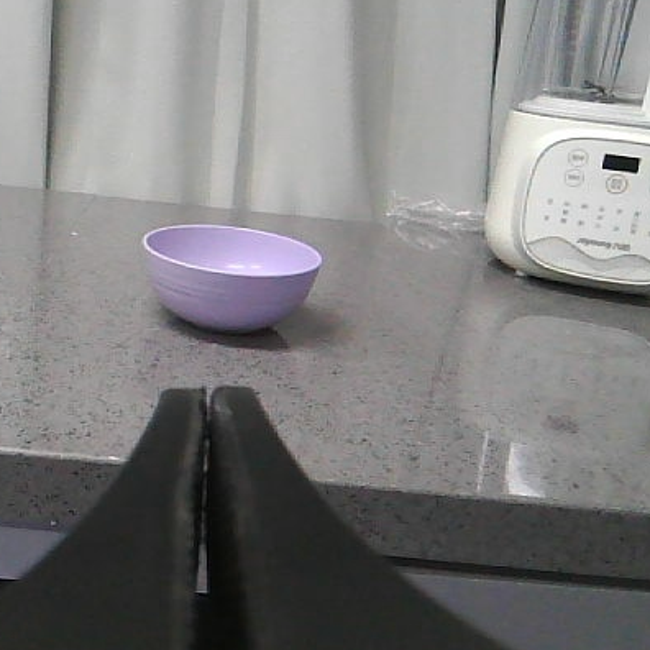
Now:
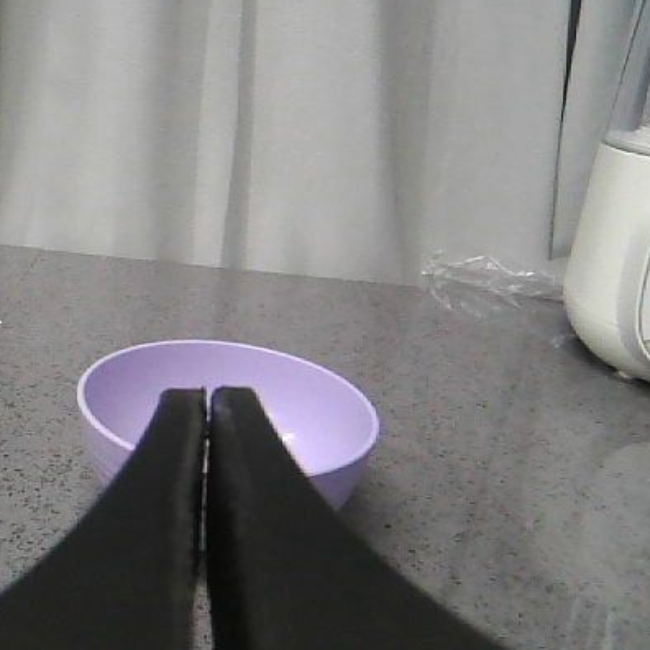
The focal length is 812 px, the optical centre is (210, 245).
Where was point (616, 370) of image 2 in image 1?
[515, 270]
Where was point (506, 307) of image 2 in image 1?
[451, 240]
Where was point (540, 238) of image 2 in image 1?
[478, 187]
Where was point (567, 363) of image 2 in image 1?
[486, 272]
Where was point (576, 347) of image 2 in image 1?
[493, 259]
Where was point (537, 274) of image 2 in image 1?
[474, 214]
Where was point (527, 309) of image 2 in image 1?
[467, 241]
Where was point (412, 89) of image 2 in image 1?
[378, 71]
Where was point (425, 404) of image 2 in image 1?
[370, 283]
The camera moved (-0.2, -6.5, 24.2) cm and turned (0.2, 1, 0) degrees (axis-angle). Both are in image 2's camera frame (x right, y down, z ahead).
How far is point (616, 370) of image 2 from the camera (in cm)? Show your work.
Match in image 1: (515, 270)
Lens distortion: small
Corrected for the turn = (515, 270) rotated by (-0.2, -1, 0) degrees = (499, 273)
Disparity in x = 499 − 616 = -117 px
Pixels from centre = 499 − 210 = 289 px
Depth = (focal length × move right − pixels from centre × move ahead) ÷ disparity = (812 × (-0.2) − 289 × 24.2) ÷ (-117) = (-162.4 − 6993.8) ÷ (-117) = -7156.2 ÷ (-117) = 61.2 cm
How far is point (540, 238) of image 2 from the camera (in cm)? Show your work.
Match in image 1: (478, 187)
Lens distortion: small
Corrected for the turn = (478, 187) rotated by (-0.2, -1, 0) degrees = (462, 190)
Disparity in x = 462 − 540 = -78 px
Pixels from centre = 462 − 210 = 252 px
Depth = (focal length × move right − pixels from centre × move ahead) ÷ disparity = (812 × (-0.2) − 252 × 24.2) ÷ (-78) = (-162.4 − 6098.4) ÷ (-78) = -6260.8 ÷ (-78) = 80.3 cm
